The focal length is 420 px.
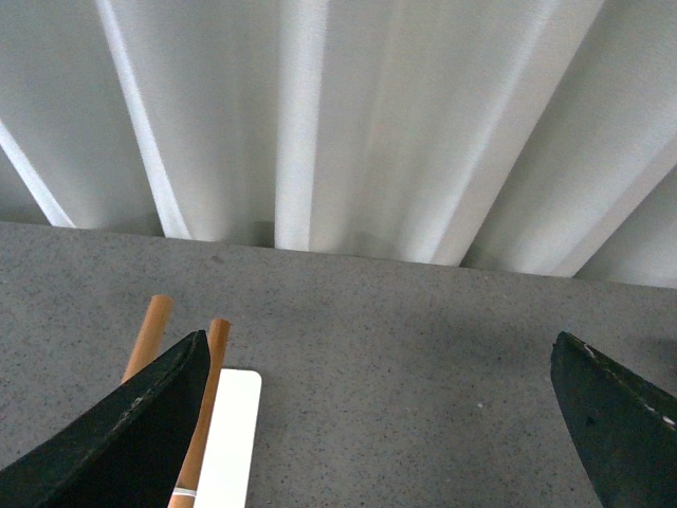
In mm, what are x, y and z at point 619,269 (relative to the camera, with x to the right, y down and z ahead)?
(389, 12, 579)

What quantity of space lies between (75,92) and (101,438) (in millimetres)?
449

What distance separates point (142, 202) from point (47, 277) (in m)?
0.14

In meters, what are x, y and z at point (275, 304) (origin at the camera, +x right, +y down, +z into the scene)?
(-0.072, 0.050, 0.484)

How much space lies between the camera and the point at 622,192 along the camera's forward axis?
41.7 centimetres

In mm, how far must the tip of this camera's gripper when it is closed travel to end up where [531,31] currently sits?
304

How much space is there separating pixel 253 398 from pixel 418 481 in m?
0.17

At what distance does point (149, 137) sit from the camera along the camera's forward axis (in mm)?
401

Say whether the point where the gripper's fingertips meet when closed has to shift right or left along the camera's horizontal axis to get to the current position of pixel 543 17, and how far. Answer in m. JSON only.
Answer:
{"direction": "right", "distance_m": 0.135}

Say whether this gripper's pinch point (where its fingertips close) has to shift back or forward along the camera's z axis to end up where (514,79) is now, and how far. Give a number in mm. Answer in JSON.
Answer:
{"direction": "forward", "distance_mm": 230}

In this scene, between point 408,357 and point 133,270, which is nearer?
point 408,357

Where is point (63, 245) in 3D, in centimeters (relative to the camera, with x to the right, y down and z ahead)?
(-33.2, -1.9, 50.6)

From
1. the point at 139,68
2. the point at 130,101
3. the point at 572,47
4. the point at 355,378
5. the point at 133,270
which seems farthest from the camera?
the point at 133,270

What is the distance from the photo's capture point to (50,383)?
0.40 metres

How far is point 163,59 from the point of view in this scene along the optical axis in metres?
0.35

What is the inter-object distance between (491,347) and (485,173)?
0.20m

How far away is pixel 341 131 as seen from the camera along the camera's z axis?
15.65 inches

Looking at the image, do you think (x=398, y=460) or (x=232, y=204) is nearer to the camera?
(x=398, y=460)

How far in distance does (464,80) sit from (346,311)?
268 millimetres

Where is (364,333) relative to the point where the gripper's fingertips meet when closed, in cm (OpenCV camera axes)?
(2.0, 6.0, 36.9)

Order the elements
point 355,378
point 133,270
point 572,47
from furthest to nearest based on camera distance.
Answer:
point 133,270, point 355,378, point 572,47

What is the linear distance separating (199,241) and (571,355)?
0.50 metres

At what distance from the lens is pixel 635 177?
1.312ft

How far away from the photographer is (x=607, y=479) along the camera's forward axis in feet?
0.27

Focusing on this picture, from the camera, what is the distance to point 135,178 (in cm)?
51.1

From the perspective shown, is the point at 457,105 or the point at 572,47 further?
the point at 457,105

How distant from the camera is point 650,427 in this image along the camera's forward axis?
7.2 centimetres
